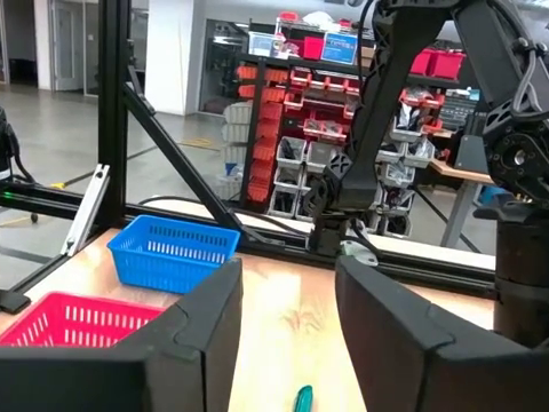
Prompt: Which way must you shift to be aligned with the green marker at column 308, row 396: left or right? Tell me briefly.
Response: Right, no doubt.

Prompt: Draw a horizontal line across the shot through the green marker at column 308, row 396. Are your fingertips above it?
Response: Yes.

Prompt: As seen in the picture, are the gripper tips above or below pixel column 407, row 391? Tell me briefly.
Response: The gripper tips appear above pixel column 407, row 391 in the picture.

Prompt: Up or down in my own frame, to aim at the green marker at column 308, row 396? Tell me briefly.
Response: Should be down.

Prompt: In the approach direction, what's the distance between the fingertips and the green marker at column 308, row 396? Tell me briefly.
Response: Looks like 15.7 centimeters.

